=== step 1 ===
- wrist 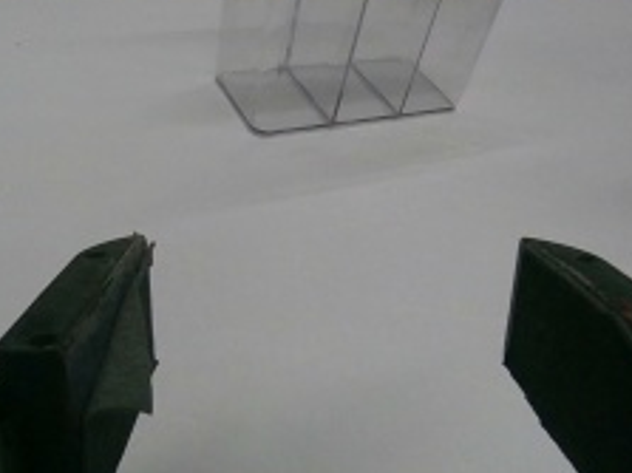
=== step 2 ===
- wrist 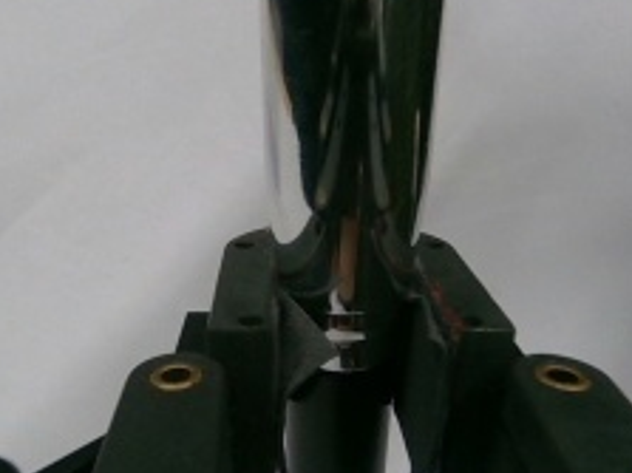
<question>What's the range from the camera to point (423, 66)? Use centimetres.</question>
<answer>7.4</answer>
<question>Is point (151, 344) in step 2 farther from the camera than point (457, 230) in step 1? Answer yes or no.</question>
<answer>no</answer>
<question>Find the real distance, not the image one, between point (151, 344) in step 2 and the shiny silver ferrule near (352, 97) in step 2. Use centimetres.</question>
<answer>16.7</answer>
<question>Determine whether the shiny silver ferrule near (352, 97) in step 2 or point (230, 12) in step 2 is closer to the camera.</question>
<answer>shiny silver ferrule near (352, 97) in step 2</answer>
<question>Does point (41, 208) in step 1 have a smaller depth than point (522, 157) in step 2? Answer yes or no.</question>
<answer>yes</answer>
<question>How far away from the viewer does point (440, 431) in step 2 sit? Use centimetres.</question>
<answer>7.7</answer>
